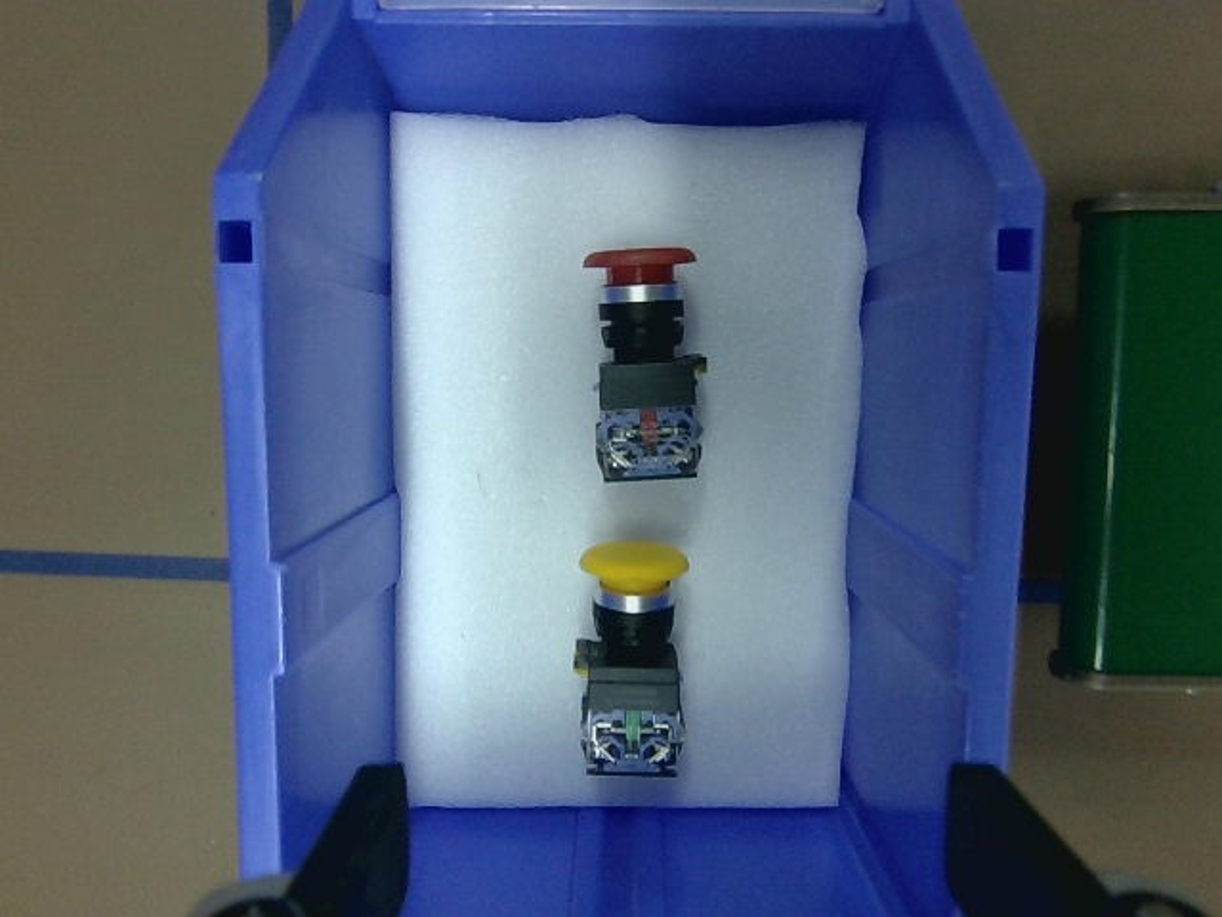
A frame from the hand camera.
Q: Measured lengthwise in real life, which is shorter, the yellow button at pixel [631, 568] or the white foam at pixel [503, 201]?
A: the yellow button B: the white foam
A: A
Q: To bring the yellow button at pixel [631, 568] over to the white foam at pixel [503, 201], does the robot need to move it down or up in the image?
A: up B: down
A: A
